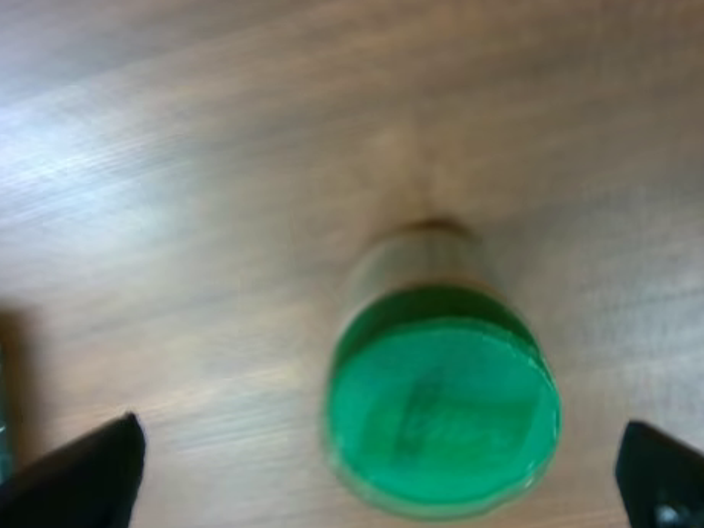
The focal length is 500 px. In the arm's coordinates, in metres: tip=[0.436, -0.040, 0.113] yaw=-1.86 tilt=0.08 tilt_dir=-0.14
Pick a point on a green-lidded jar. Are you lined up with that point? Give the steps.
Green-lidded jar: at (443, 412)
Where the gripper would land: (381, 363)
Offset right in the picture ≈ 0.015 m
Offset up in the picture ≈ -0.013 m
Picture right, in the arm's axes = (cos(yaw), sin(yaw)) = (cos(-1.86), sin(-1.86)) = (-0.285, -0.958)
Picture up, in the arm's axes = (-sin(yaw), cos(yaw)) = (0.958, -0.285)
Move = offset right · picture right + offset up · picture up = 0.015 · (-0.285, -0.958) + (-0.013) · (0.958, -0.285) = (-0.017, -0.011) m
New position = tip + move = (0.436, -0.040) + (-0.017, -0.011) = (0.419, -0.051) m
Distance to move = √((-0.017)² + (-0.011)²) = 0.02025 m
Lined up (within 0.02 m)? 0.02025 ≥ 0.02, so no
